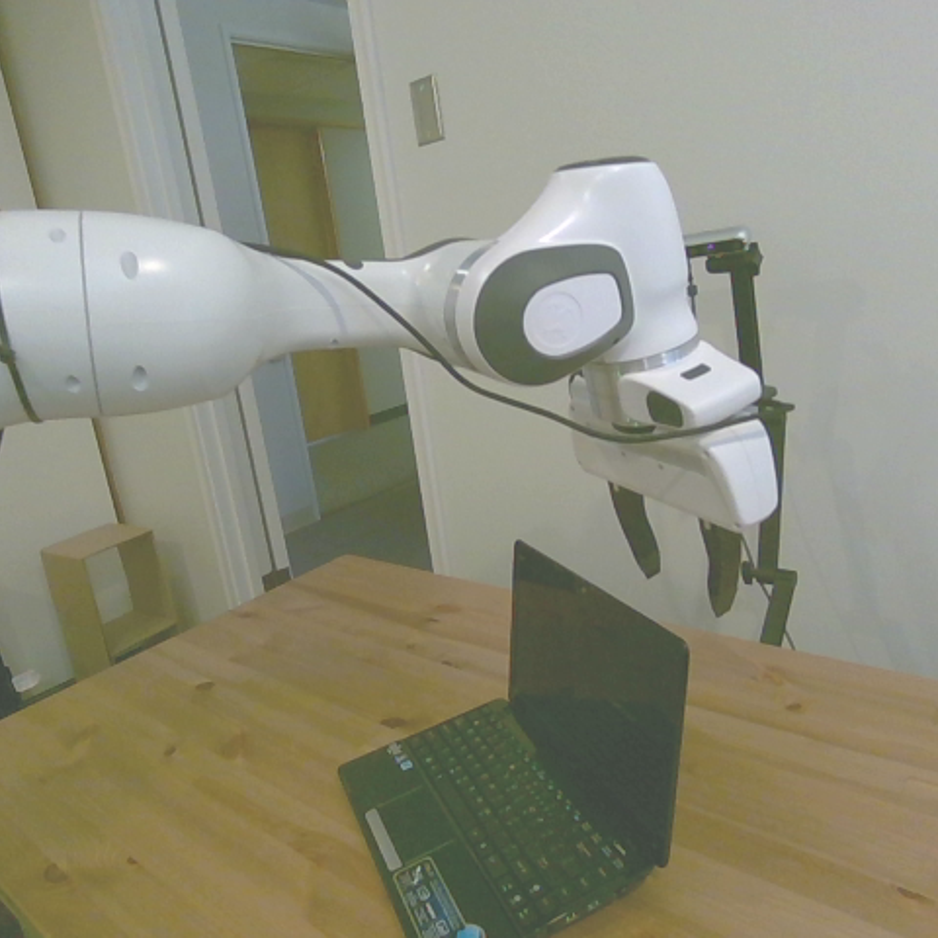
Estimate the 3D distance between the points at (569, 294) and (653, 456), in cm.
16.6
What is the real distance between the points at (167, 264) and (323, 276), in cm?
15.8
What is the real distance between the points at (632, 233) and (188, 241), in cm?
27.3
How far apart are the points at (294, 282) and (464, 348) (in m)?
0.121
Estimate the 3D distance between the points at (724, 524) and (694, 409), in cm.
10.7
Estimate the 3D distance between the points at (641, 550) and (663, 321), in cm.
22.6
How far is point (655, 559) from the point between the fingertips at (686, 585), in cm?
4.1
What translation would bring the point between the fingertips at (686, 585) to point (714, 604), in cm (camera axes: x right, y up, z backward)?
0.9, -0.9, 4.3
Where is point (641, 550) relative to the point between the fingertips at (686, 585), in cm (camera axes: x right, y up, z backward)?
-3.3, 2.7, -2.2
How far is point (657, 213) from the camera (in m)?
0.503
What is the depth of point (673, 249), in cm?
51.4
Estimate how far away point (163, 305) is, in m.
0.382
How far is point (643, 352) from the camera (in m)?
0.530
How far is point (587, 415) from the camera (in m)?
0.642
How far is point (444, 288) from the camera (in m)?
0.528
